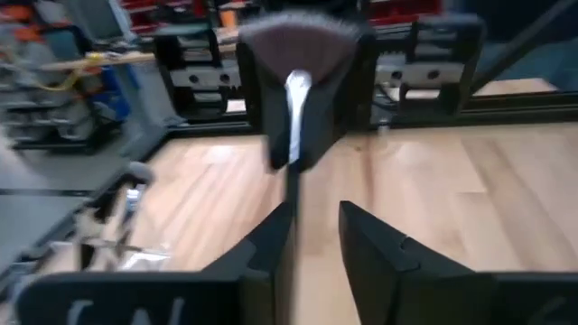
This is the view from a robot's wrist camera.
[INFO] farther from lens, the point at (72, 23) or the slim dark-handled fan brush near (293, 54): point at (72, 23)
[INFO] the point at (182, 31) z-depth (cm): 17
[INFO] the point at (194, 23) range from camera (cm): 18
